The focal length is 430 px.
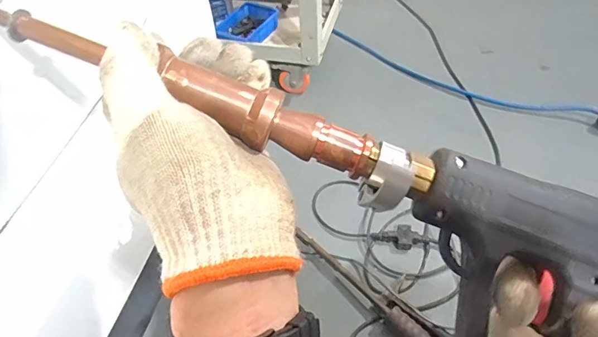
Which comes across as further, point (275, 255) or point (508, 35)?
point (508, 35)

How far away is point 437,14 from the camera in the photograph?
174.2 cm

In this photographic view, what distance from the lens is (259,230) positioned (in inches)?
7.76

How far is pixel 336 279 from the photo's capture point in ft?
3.31

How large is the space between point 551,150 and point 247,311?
1352 millimetres

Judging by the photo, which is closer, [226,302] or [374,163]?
[226,302]

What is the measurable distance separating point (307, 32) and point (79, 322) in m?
1.11

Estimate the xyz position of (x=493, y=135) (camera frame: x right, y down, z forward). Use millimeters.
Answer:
(604, -103, 1348)

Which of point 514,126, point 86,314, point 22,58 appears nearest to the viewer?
point 22,58

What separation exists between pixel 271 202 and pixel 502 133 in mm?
1304

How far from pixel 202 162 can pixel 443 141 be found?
1350 mm

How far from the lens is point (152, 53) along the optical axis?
0.696ft

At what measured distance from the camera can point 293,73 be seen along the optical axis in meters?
1.45

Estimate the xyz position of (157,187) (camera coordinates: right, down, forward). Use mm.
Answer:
(-59, 8, 183)

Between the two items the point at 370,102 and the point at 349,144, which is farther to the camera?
the point at 370,102

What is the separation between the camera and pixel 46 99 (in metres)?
0.32

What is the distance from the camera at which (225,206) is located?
0.19m

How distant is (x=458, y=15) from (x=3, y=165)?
1764 millimetres

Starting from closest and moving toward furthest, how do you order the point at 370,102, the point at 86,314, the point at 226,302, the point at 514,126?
the point at 226,302, the point at 86,314, the point at 514,126, the point at 370,102

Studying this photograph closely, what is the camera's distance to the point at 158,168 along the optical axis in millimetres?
182

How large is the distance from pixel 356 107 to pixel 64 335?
1255mm

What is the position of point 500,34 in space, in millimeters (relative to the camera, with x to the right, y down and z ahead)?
(784, -522, 1691)

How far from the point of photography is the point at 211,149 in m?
0.19
